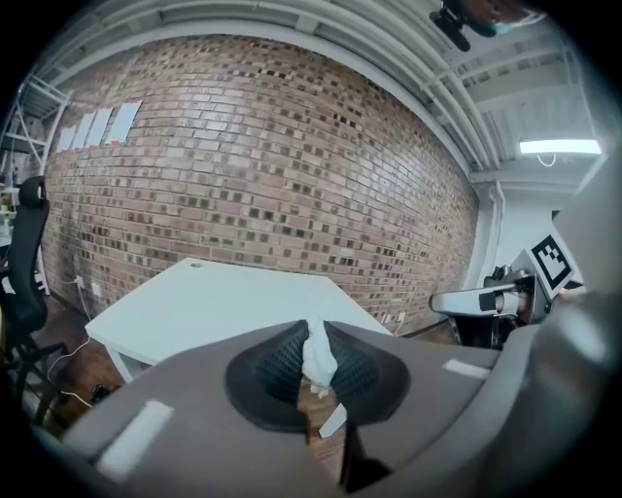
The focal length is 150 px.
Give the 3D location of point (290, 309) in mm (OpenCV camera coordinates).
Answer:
(-69, 200, 457)

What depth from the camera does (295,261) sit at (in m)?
0.829

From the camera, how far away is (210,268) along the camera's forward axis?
1.934 ft

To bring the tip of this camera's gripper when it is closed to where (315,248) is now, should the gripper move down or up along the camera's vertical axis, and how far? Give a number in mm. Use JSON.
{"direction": "up", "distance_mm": 55}

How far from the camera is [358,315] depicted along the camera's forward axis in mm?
493

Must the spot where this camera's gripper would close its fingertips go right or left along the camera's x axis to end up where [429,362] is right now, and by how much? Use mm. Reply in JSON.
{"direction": "right", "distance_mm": 40}

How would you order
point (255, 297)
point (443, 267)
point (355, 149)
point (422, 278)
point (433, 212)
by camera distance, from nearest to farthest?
point (255, 297) → point (355, 149) → point (433, 212) → point (422, 278) → point (443, 267)

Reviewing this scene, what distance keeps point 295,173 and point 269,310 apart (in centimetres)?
67.6

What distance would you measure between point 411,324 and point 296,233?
1.699 meters

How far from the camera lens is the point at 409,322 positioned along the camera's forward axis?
1381 millimetres

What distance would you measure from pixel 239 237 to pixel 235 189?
0.248 metres

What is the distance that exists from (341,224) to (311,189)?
276mm

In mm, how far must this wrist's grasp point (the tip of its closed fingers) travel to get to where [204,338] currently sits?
309

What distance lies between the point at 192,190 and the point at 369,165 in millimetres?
1058

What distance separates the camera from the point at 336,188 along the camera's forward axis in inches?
32.51

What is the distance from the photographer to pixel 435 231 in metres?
1.256

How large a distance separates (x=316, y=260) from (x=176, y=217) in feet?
2.637

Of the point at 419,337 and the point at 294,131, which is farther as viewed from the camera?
the point at 419,337

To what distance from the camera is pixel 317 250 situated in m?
0.858

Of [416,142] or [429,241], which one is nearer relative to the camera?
[416,142]

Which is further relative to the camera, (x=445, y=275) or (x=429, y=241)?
(x=445, y=275)

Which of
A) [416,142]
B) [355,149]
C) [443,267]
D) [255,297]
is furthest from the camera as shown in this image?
[443,267]

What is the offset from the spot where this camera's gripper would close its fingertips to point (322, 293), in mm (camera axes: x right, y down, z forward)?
(41, 146, 529)

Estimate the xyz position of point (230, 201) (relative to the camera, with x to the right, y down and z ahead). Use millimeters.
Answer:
(-402, -235, 662)

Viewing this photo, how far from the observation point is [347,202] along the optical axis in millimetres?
865

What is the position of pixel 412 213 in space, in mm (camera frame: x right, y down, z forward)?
(857, -299, 1078)

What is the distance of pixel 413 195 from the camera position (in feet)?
3.455
